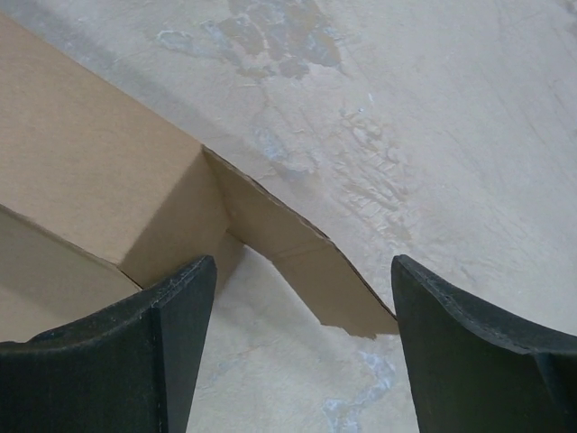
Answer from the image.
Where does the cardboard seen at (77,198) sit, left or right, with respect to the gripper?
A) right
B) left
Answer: B) left
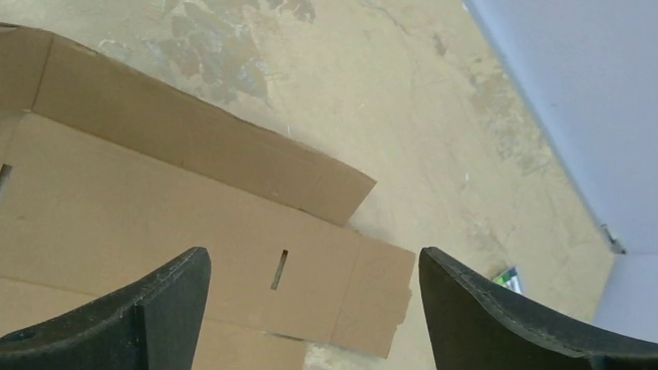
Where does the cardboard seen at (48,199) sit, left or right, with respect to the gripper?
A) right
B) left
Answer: B) left
